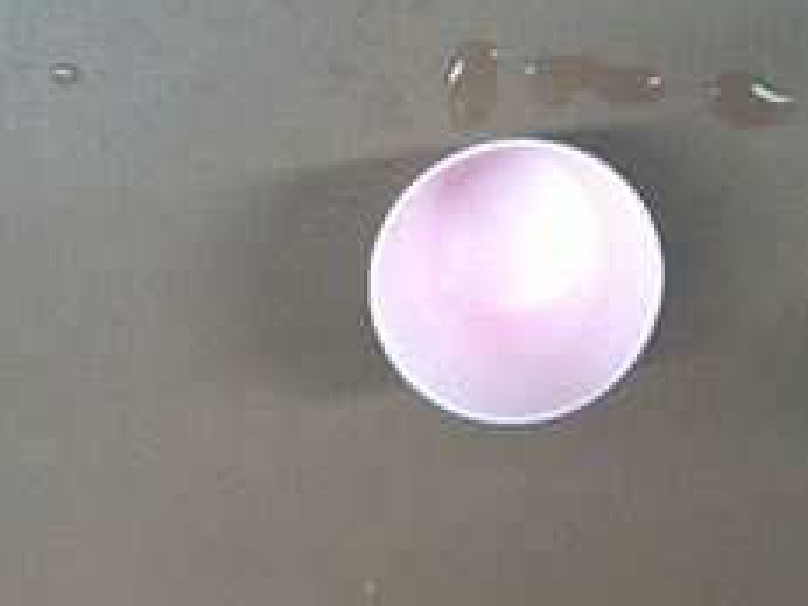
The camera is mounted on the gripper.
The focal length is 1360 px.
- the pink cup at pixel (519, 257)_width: 8 cm
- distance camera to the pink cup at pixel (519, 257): 43 cm
